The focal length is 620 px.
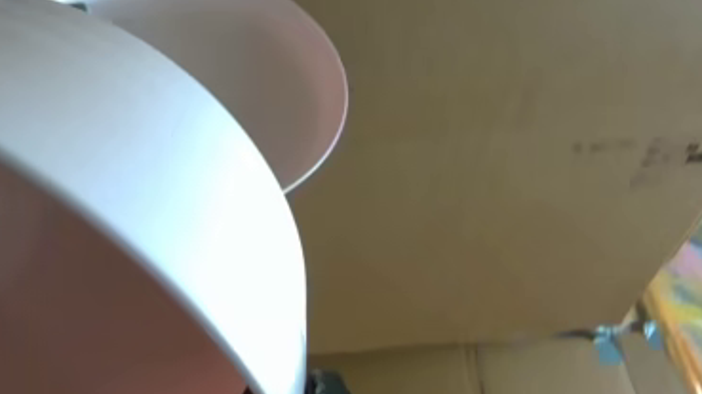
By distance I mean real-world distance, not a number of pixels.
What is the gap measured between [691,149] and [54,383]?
0.897 metres

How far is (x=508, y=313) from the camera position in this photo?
1.240 m

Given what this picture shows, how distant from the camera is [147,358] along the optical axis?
12.4 cm

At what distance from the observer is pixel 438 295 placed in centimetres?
115.1

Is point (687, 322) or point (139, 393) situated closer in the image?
point (139, 393)

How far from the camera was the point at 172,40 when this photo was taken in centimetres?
33.6

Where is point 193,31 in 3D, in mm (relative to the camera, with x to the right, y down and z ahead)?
(-90, -94, 343)

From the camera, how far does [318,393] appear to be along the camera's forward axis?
3.25 inches

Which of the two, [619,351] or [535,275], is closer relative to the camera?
[535,275]

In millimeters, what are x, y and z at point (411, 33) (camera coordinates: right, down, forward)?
(62, -169, 641)

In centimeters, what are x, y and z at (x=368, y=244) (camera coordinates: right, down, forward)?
(2.5, 7.4, 98.2)

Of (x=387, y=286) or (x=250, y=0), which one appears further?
(x=387, y=286)

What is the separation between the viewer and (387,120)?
748 millimetres

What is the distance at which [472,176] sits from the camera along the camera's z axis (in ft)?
2.812

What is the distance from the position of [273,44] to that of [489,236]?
71.8 cm

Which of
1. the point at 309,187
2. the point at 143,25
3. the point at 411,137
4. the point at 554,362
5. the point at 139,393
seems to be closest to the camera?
the point at 139,393

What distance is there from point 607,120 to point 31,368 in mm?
776

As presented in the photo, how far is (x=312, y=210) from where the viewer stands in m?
0.888

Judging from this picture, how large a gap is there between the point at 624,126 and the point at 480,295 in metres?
0.466

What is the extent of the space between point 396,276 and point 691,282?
0.774 meters

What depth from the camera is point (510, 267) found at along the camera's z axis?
1082mm

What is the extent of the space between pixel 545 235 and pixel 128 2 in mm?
814

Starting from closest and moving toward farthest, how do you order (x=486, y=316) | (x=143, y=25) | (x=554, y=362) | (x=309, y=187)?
(x=143, y=25) → (x=309, y=187) → (x=486, y=316) → (x=554, y=362)
